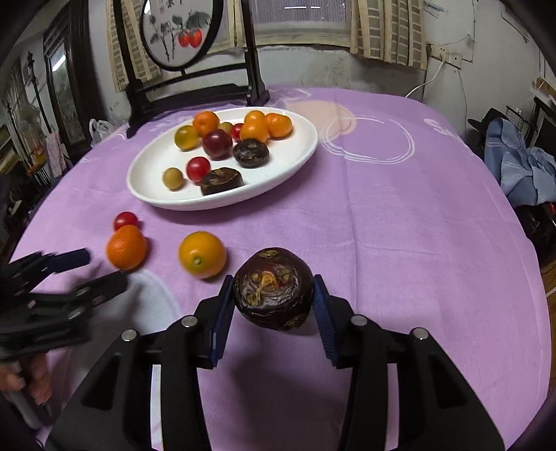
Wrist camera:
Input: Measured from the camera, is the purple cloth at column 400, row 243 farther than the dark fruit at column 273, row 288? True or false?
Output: true
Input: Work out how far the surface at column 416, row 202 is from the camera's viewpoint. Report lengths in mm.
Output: 191
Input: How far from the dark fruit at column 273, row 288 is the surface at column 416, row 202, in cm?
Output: 18
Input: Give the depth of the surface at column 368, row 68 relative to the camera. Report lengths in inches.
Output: 28
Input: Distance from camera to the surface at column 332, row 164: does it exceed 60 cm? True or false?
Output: false
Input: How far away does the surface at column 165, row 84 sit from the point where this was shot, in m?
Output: 0.38
